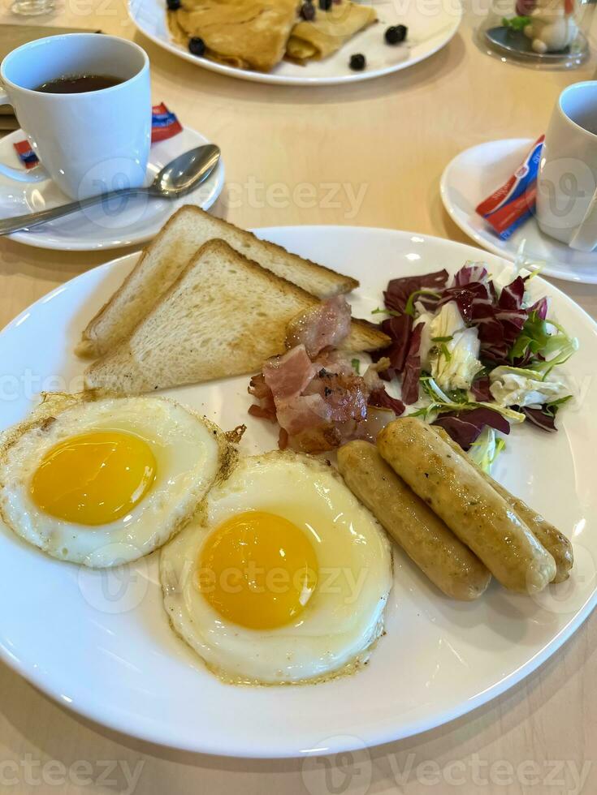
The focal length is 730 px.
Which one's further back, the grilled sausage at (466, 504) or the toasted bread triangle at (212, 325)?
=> The toasted bread triangle.
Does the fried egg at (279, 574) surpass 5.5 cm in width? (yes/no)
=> Yes.
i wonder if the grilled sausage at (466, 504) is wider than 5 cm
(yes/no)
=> No.
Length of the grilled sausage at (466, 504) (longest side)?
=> 9.0 cm.
